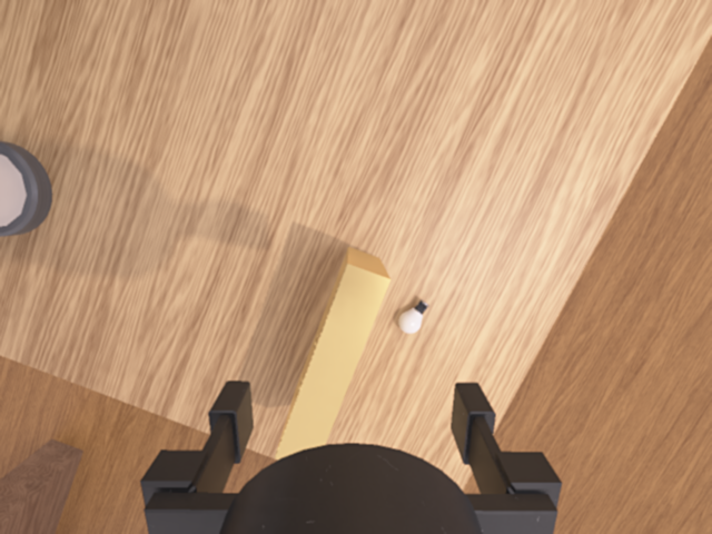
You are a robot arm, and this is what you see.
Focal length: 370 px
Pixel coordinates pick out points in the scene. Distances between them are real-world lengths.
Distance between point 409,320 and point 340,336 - 11 centimetres
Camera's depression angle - 80 degrees
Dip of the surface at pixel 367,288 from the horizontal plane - 0 degrees
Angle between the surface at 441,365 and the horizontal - 0 degrees
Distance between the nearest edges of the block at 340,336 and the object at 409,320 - 4 centimetres
